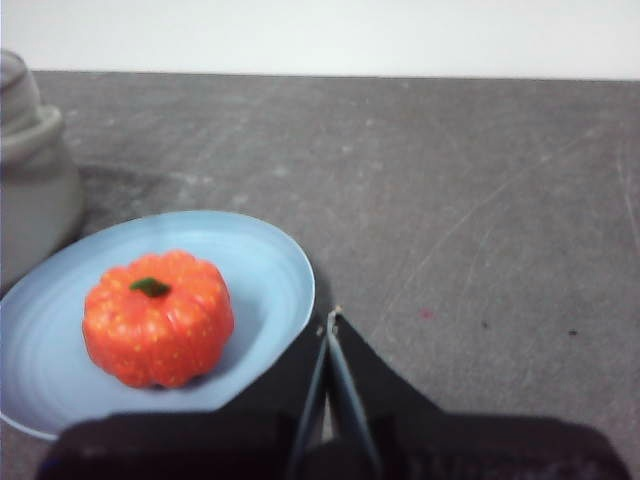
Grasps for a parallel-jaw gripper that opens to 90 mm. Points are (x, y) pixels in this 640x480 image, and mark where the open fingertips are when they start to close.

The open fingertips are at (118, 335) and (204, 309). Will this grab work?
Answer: No

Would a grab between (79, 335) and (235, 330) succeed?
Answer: Yes

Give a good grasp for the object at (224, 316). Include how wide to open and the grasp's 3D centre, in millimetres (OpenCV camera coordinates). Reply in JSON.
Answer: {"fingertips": [[77, 353], [236, 292]], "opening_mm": 90, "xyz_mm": [-95, 48, 259]}

